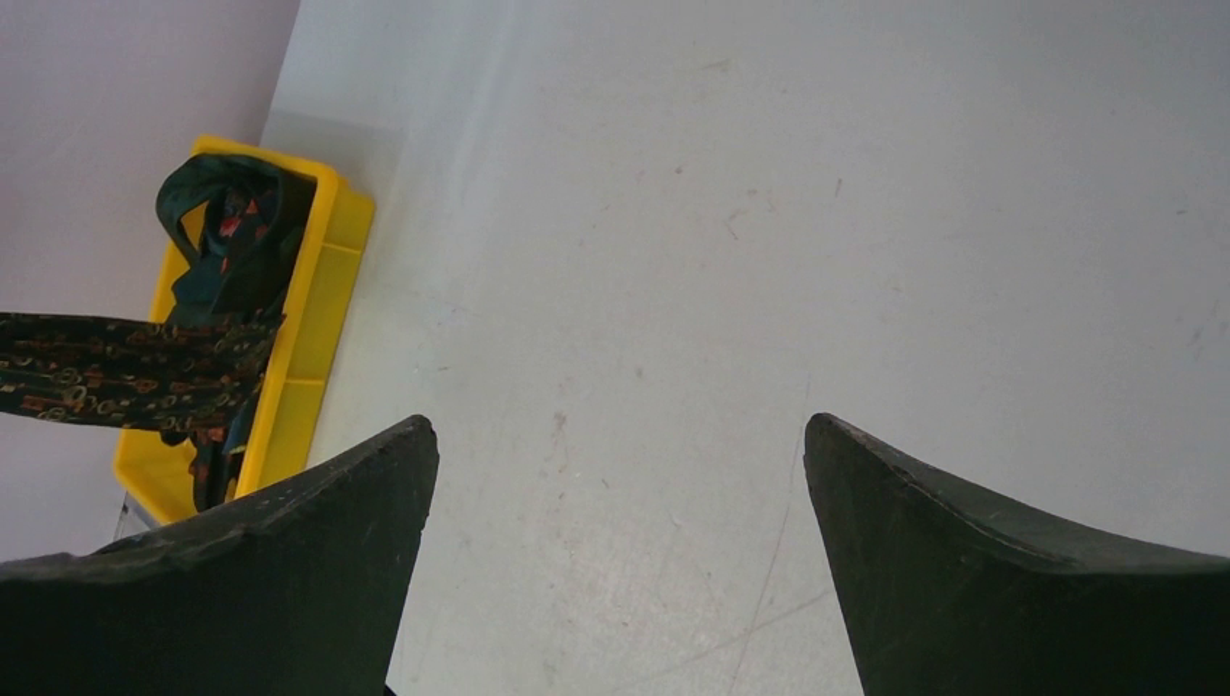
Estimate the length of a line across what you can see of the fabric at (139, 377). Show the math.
Physical span ≈ 8.2 cm
Edges: (139, 427), (140, 322)
Apparent span = √((140 − 139)² + (427 − 322)²) = 105 px
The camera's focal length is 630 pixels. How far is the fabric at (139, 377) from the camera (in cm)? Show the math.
Distance from the camera = focal length × physical span ÷ apparent span = 630 × 8.2 ÷ 105 = 49.2 cm
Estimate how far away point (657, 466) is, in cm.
40.0
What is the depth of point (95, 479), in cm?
73.2
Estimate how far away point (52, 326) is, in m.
0.43
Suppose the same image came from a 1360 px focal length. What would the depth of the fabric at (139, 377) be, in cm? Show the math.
Distance from the camera = focal length × physical span ÷ apparent span = 1360 × 8.2 ÷ 105 = 106.2 cm
